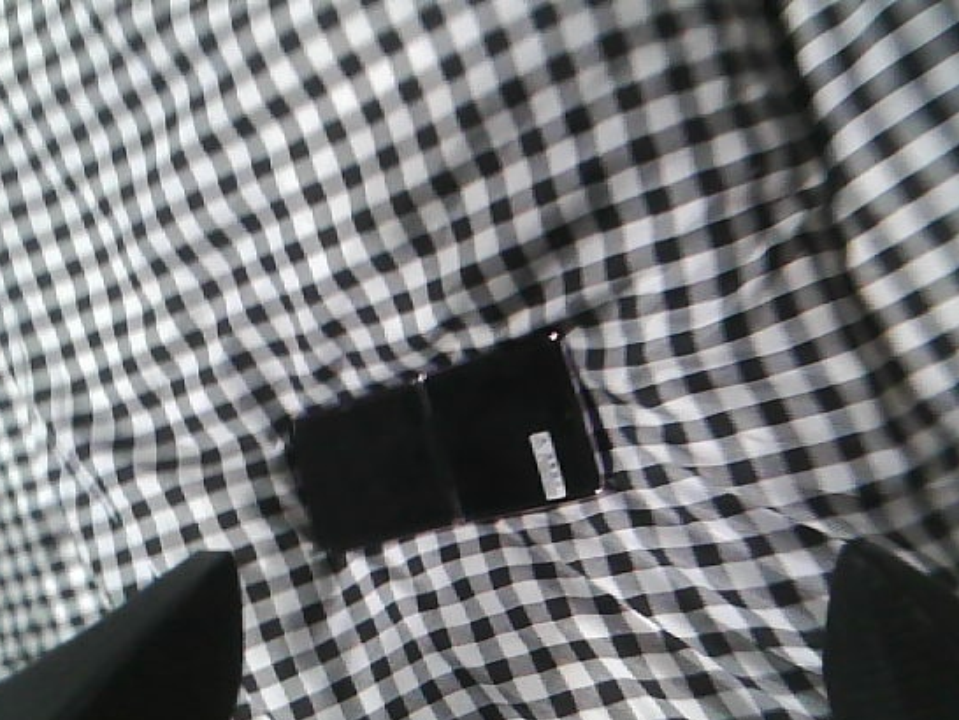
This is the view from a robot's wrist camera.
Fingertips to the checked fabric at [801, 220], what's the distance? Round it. Approximately 25 cm.
